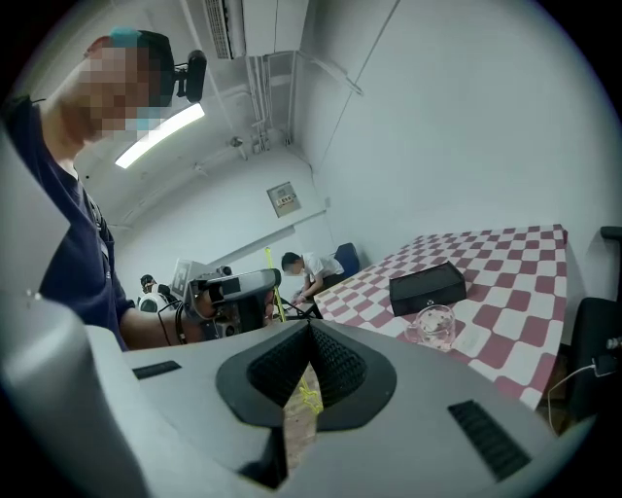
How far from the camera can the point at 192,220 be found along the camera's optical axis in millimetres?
2288

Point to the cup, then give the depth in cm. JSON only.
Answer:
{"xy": [433, 324], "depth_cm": 27.4}

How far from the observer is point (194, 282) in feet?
0.590

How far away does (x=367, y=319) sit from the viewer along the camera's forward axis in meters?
0.502

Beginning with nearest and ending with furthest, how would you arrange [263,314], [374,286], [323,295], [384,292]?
[263,314], [384,292], [374,286], [323,295]

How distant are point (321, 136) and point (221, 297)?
7.267 ft

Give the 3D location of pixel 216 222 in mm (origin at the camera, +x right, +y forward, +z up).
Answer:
(-1710, 2373, 461)

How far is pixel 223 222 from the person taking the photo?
7.863ft

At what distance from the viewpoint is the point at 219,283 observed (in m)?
0.185

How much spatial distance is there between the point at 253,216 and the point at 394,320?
8.437 ft

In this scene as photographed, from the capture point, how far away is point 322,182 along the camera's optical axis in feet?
7.934

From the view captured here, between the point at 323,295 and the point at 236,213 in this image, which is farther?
the point at 236,213

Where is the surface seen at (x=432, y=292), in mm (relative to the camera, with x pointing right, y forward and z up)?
(369, 359, -135)

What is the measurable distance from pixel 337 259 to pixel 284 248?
1.010 meters

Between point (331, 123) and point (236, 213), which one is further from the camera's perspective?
point (236, 213)

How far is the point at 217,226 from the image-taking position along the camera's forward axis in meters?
2.379

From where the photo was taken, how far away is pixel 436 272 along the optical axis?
42.6 centimetres

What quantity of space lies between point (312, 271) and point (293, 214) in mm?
1302
